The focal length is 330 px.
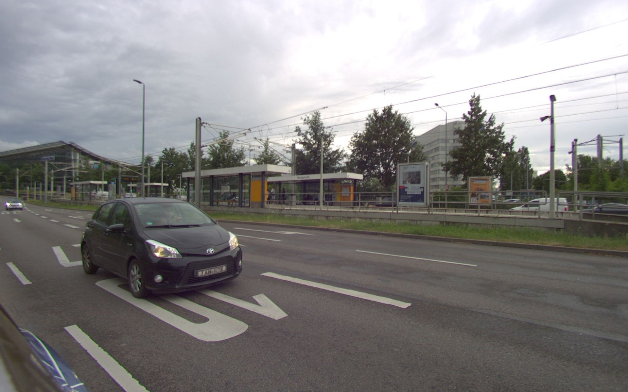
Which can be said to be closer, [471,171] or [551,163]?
[551,163]

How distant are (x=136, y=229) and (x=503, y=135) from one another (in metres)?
37.3

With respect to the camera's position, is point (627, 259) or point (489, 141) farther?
point (489, 141)

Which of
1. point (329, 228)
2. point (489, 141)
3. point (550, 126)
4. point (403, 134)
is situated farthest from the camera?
point (403, 134)

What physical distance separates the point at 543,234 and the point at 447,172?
27369 millimetres

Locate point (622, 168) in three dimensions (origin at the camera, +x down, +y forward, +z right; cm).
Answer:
(-320, 4076, 3913)

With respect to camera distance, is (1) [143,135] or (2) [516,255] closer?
(2) [516,255]

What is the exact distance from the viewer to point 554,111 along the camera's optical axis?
430 inches

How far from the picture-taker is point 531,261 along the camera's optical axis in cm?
727

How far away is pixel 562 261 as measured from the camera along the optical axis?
7209 millimetres

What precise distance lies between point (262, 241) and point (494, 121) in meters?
31.7

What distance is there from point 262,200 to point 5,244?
12.1 metres

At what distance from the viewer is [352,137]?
41.2 metres

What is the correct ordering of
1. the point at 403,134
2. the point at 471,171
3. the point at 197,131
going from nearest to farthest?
the point at 197,131
the point at 471,171
the point at 403,134

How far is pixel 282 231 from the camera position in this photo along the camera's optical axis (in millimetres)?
14074

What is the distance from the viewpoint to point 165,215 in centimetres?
684

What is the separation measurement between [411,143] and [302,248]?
1346 inches

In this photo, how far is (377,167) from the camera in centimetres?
4319

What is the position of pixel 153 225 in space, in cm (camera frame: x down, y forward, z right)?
(61, 656, -313)

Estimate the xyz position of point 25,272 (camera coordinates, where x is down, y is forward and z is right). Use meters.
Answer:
(1.59, 6.87, -5.97)

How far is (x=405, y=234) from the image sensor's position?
11.7 meters

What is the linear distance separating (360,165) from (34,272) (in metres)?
36.0

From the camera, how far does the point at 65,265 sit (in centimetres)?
760
